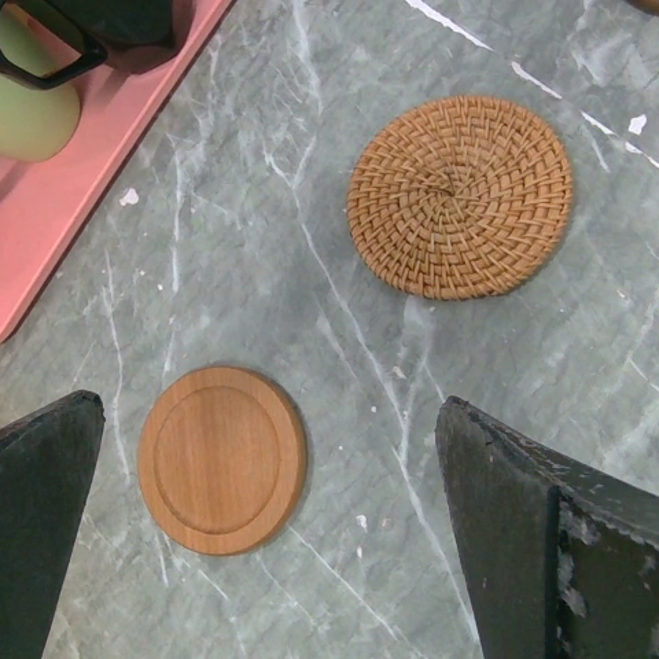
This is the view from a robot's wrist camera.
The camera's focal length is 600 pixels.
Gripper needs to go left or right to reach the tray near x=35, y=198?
left
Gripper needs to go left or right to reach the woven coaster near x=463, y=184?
right
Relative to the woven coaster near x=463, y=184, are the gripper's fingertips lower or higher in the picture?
lower
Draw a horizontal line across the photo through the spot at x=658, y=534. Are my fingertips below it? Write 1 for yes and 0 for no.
0
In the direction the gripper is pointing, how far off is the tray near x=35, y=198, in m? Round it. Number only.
0.22
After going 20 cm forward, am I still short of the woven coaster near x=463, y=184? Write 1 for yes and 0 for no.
0
